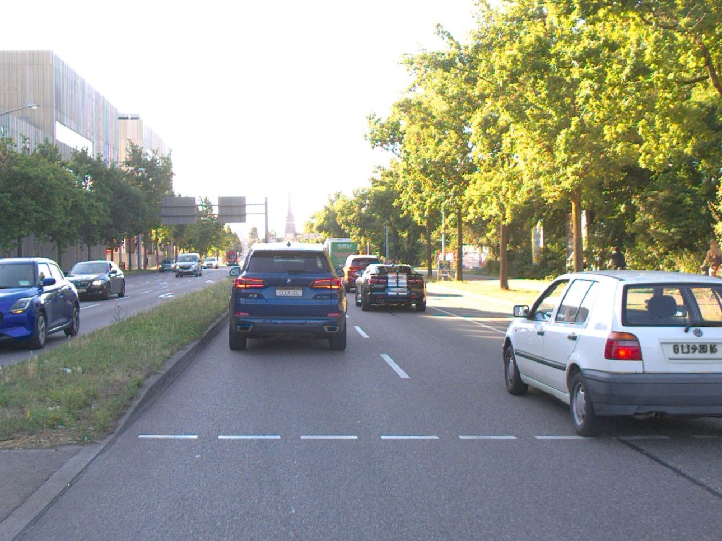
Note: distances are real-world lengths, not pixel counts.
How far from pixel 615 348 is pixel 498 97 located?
67.7ft

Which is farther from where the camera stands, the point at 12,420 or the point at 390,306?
the point at 390,306

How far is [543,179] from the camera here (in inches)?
1052

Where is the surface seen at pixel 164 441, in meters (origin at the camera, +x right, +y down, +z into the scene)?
(-1.66, 1.38, 7.61)

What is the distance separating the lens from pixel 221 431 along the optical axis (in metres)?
8.09

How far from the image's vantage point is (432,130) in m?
40.7

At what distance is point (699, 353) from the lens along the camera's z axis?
7.16m

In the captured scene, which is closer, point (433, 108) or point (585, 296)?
point (585, 296)

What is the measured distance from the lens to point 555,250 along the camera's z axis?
56.8 meters

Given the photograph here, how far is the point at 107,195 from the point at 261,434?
71.6m

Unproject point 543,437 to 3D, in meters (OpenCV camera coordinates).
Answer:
(1.58, 1.38, 7.97)

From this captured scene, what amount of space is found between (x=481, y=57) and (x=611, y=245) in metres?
16.3

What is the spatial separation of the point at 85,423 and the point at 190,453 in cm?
110

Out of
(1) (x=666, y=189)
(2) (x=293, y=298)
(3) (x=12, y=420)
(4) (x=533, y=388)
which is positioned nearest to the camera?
(3) (x=12, y=420)

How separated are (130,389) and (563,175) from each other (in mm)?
18782

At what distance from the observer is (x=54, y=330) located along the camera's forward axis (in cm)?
1572

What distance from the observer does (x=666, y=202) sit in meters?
36.5

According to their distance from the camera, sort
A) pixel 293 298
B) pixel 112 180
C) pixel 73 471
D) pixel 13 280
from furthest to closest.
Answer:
pixel 112 180, pixel 13 280, pixel 293 298, pixel 73 471

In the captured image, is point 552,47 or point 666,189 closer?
point 552,47

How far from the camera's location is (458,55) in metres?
27.4

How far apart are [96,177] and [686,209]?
52.6m

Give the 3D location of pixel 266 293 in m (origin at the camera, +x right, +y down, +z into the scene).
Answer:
(-1.46, 0.34, 13.92)

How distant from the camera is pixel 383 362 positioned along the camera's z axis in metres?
13.6
